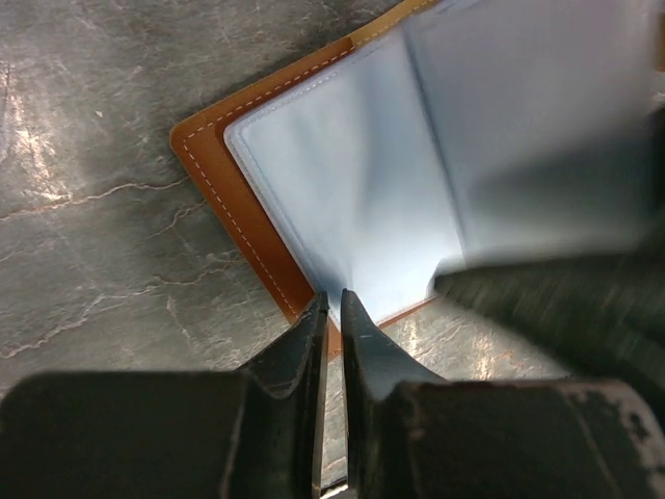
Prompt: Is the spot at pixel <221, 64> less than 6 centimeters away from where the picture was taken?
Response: Nope.

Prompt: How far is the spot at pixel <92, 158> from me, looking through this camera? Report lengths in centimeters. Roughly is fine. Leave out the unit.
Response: 11

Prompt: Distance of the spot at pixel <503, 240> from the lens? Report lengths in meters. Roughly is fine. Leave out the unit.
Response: 0.17

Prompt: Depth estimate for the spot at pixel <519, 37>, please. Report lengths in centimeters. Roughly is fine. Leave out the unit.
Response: 14

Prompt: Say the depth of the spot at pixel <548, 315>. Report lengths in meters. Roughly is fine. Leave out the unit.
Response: 0.10

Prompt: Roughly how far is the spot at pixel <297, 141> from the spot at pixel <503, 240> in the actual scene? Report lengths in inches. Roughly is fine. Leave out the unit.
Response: 4

